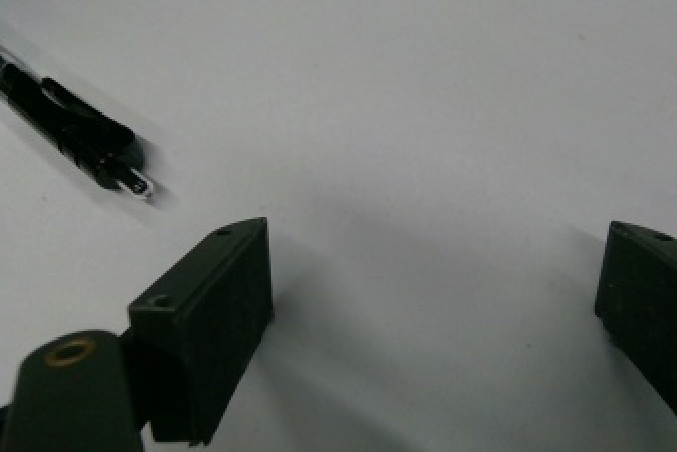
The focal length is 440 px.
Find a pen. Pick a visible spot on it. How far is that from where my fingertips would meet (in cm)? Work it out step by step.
Where the fingertips would meet: pixel (425, 236), depth ~ 11.2 cm
Pen: pixel (91, 137), depth ~ 11.5 cm
Ahead = object depth - fingertip depth = 11.5 - 11.2 = 0.3 cm
Right of the fingertips ~ -8.8 cm
Down from the fingertips ~ -2.6 cm
Straight-line distance = sqrt(ahead**2 + right**2 + down**2) = sqrt(0.3**2 + (-8.8)**2 + (-2.6)**2) = 9.2 cm
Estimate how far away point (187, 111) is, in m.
0.133
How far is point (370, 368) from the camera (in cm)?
9.6
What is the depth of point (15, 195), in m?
0.117
